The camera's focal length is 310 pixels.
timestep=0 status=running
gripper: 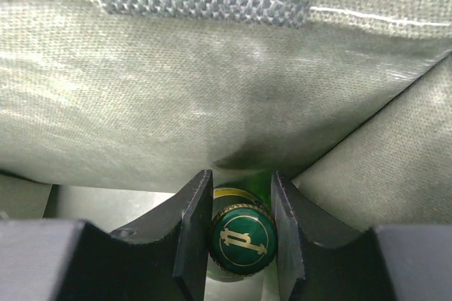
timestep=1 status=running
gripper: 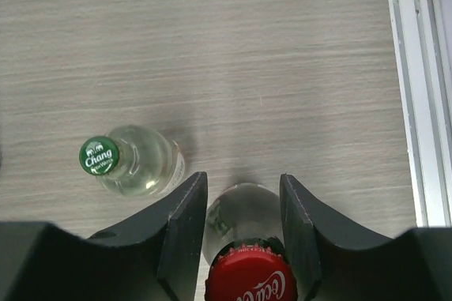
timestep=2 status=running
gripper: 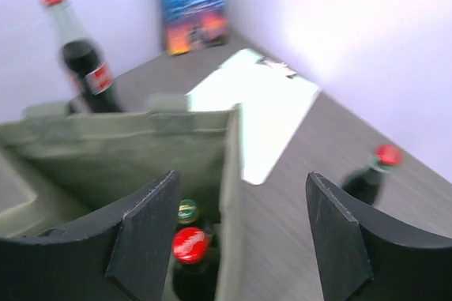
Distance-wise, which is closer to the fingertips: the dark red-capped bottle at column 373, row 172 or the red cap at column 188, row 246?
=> red cap
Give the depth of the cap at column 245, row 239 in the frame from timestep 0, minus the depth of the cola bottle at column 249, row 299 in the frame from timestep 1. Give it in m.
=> 0.021
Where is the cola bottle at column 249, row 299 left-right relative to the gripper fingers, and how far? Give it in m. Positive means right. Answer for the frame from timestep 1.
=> +0.003
